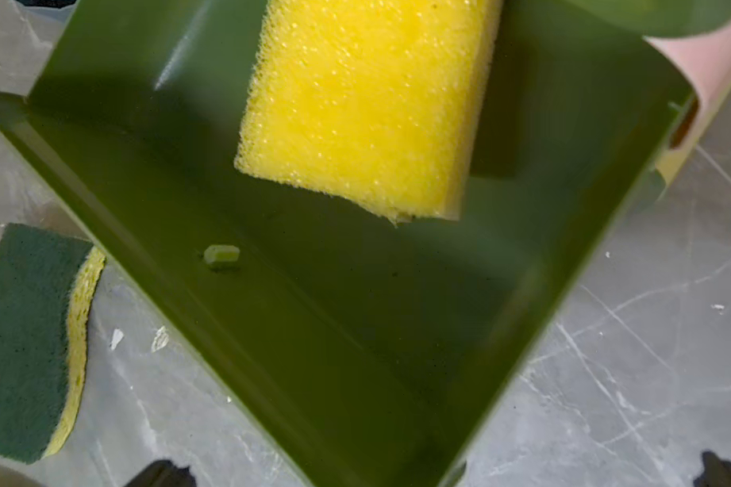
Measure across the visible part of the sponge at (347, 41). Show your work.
Actual size ≈ 7.0 cm
Edges: (264, 24), (486, 71)
Size in the image = √((486 − 264)² + (71 − 24)²) = 227 px
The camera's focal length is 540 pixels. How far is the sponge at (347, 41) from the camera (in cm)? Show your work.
Distance from the camera = focal length × actual size ÷ size in the image = 540 × 7.0 ÷ 227 = 16.7 cm
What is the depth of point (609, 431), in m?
0.226
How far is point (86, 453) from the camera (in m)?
0.294
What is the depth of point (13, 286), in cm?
30.3
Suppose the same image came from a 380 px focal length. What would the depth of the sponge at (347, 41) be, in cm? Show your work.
Distance from the camera = focal length × actual size ÷ size in the image = 380 × 7.0 ÷ 227 = 11.7 cm
